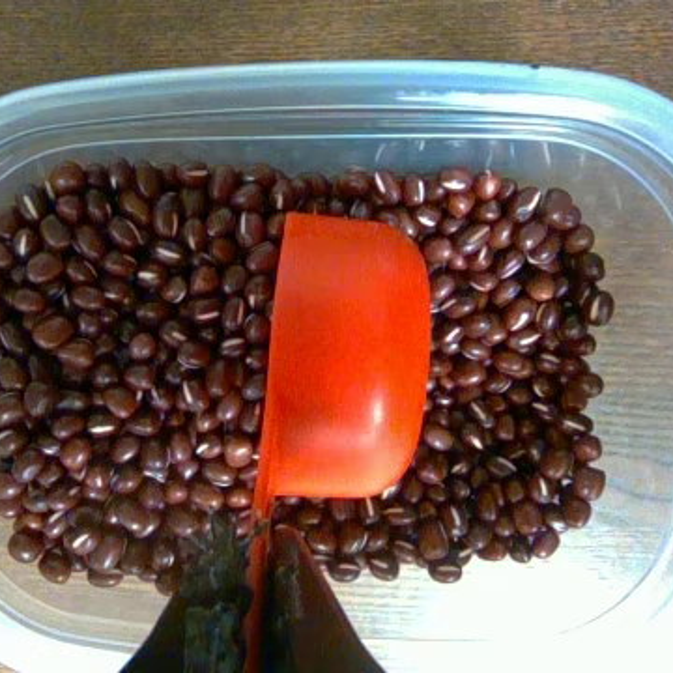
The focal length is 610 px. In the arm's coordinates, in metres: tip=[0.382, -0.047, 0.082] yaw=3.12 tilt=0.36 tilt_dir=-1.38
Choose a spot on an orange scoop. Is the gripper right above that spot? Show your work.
Orange scoop: pixel (350, 337)
Going straight down, the gripper lands at: (289, 428)
Gap right in the image ≈ 0.013 m
Gap up in the image ≈ 0.033 m
Image right, in the arm's axes = (cos(yaw), sin(yaw)) = (cos(3.12), sin(3.12)) = (-1.000, 0.022)
Image up, in the arm's axes = (-sin(yaw), cos(yaw)) = (-0.022, -1.000)
Move = gap right × image right + gap up × image up = 0.013 × (-1.000, 0.022) + 0.033 × (-0.022, -1.000) = (-0.014, -0.033) m
Target = tip + move = (0.382, -0.047) + (-0.014, -0.033) = (0.368, -0.080) m
Distance to move = √((-0.014)² + (-0.033)²) = 0.036 m
Lined up (within 0.02 m)? 0.036 ≥ 0.02, so no
